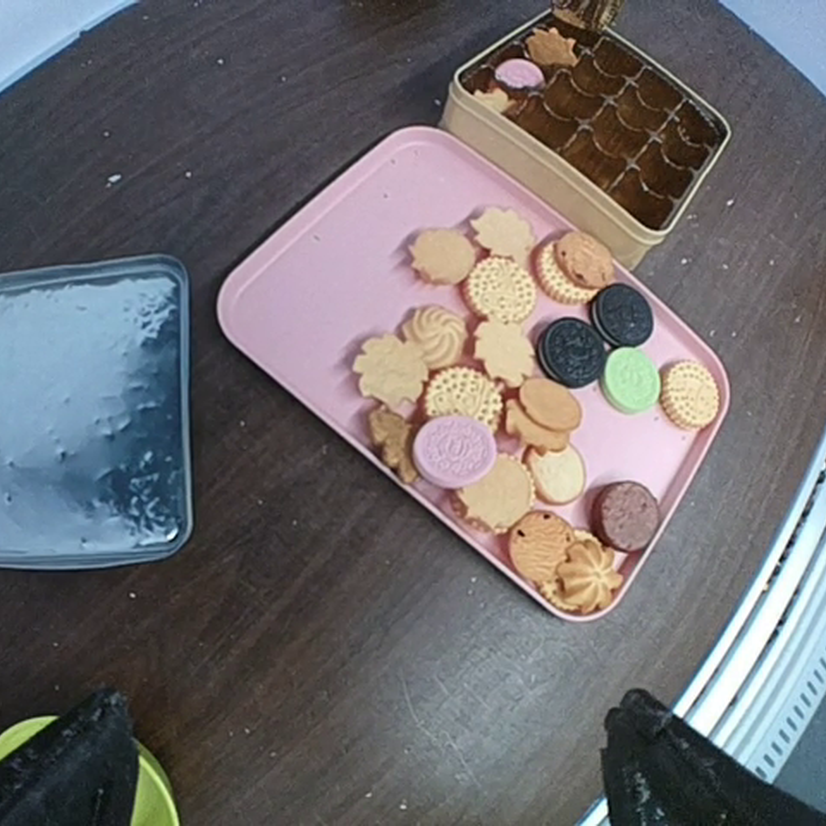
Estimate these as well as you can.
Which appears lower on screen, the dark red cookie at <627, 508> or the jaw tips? In the picture, the jaw tips appear lower than the dark red cookie at <627, 508>.
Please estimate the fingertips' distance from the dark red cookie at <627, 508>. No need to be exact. The dark red cookie at <627, 508> is 28 cm away.
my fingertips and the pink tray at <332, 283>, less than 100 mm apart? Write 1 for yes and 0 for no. 0
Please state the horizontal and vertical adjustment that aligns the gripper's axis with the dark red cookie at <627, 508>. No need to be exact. To line the gripper up with the dark red cookie at <627, 508> in its own frame, it should move 15 cm right and 9 cm down.
